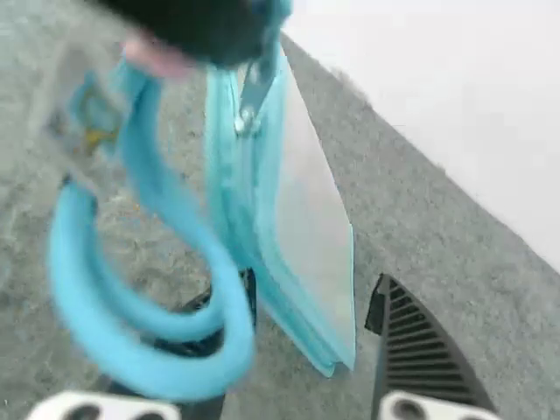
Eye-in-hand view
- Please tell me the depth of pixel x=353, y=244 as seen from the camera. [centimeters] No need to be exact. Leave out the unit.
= 33
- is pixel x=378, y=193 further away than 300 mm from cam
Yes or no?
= Yes.
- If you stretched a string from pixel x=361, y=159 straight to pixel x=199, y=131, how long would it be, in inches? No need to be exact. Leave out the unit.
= 6
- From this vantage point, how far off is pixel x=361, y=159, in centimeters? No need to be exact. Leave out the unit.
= 40
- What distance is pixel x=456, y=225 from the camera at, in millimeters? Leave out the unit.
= 401
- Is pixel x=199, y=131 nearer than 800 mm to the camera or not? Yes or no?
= Yes.
